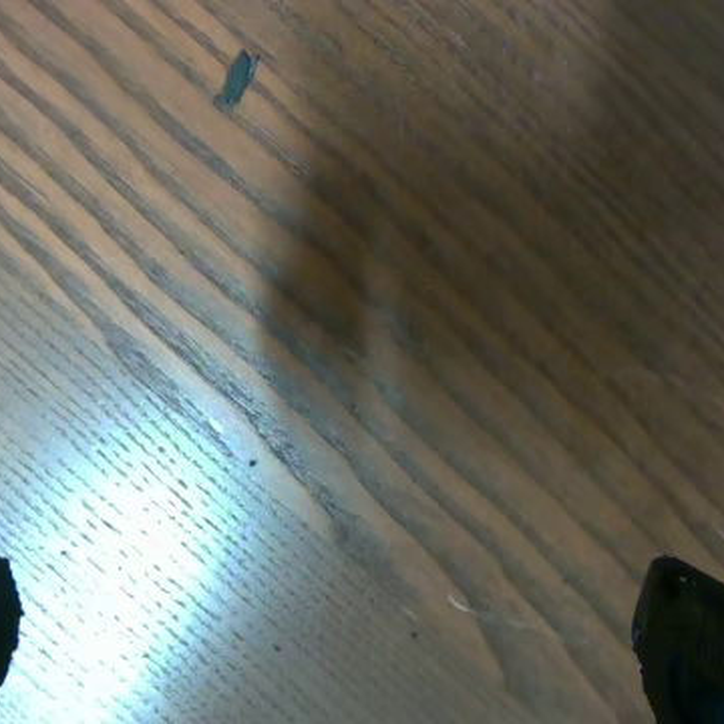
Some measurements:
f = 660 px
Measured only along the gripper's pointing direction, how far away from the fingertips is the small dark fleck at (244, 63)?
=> Approx. 10.9 centimetres
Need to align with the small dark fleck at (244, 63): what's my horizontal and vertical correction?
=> Left by 1.7 centimetres, up by 6.8 centimetres
